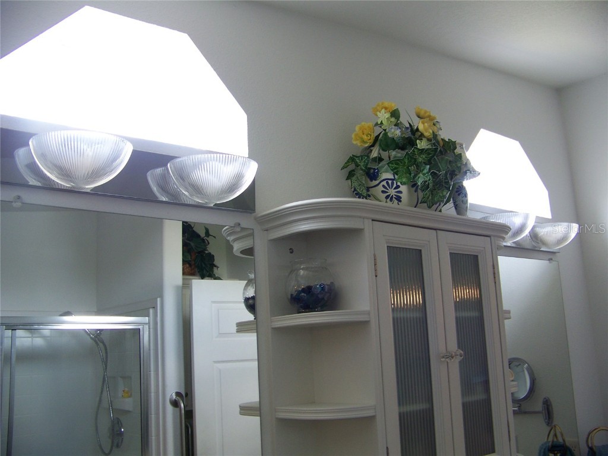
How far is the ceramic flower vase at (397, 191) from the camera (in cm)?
180.0
